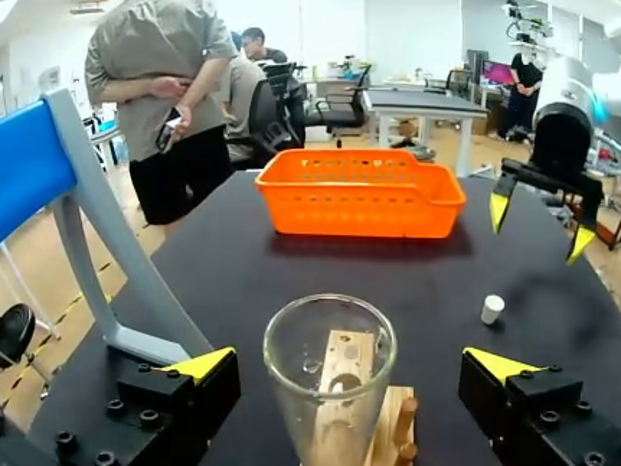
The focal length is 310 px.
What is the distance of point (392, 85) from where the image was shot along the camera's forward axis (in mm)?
3020

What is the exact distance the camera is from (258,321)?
0.32m

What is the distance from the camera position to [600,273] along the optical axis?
1238mm

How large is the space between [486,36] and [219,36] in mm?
5002

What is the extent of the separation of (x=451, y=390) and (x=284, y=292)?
0.21m

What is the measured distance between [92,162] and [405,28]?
520.5cm

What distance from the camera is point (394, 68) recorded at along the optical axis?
4.29m

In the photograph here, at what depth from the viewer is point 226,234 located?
0.48m

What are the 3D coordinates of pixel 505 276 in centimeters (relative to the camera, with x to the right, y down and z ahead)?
(24.9, 5.5, 33.5)

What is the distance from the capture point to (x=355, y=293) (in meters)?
0.34

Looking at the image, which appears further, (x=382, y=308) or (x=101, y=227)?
(x=382, y=308)

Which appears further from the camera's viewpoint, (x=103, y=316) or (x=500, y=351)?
(x=103, y=316)

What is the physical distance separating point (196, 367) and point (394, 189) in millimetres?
334

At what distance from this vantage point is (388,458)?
171 mm

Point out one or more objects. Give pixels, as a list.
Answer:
- clear glass test tube (330, 407)

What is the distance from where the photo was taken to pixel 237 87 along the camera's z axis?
1510mm

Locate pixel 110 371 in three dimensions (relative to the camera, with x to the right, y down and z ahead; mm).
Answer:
(-232, 151, 265)

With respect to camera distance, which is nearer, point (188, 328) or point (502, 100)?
point (188, 328)
